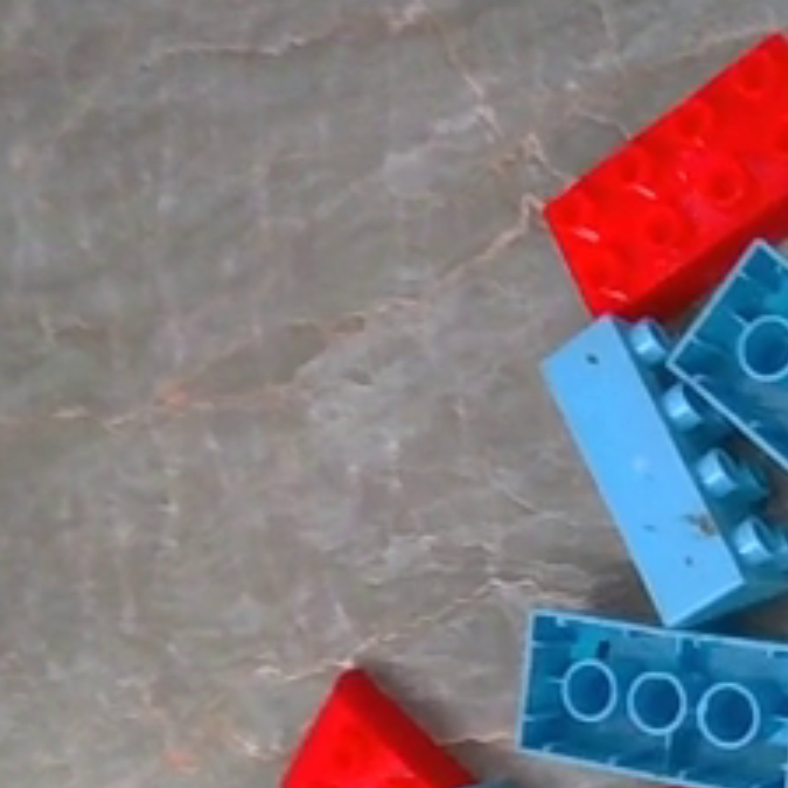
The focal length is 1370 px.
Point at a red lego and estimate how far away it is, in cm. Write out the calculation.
Pixel: (747, 159)
Endpoints: (656, 125), (741, 249)
Span in pixels = sqrt((741 - 656)^2 + (249 - 125)^2) = 150 px
Actual span: about 3.3 cm
Distance = focal length * actual span / span in pixels = 1370 * 3.3 / 150 = 30.1 cm
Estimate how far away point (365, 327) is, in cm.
35.2
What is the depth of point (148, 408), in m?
0.391
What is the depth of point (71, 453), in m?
0.407
